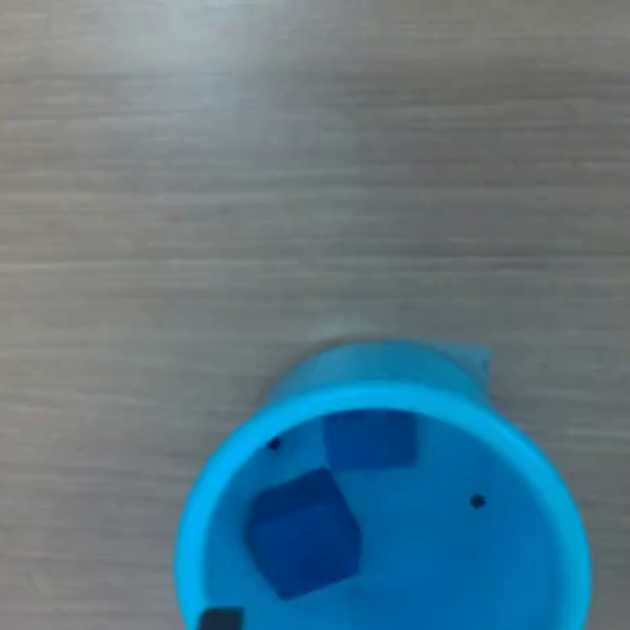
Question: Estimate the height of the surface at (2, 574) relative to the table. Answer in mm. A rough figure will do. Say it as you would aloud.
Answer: zero millimetres

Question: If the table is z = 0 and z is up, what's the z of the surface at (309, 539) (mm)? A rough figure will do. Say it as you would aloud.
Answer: thirty-four millimetres

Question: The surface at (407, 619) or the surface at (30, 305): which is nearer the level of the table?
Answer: the surface at (30, 305)

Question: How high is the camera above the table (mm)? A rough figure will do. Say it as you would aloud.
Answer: two hundred fifty-nine millimetres

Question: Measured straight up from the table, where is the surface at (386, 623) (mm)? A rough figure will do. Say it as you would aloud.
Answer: twenty-seven millimetres

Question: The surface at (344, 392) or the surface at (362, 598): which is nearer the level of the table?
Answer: the surface at (362, 598)

